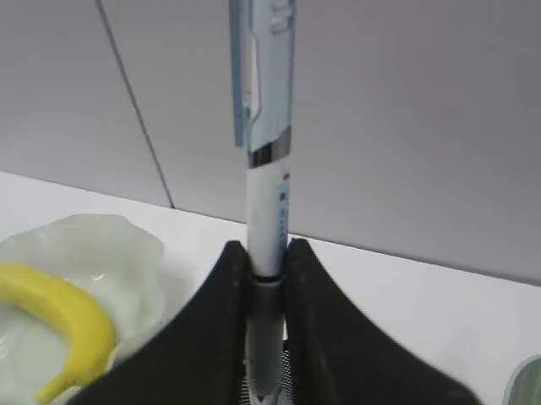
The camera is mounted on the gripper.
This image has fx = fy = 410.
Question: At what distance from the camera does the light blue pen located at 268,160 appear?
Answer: 3.8 in

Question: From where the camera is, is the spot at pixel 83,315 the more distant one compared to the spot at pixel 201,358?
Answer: yep

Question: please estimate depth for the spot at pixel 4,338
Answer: 14.9 in

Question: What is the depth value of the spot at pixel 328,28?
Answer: 10.4 in

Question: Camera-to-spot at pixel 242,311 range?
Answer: 3.7 in

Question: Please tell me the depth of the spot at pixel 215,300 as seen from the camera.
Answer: 3.4 in

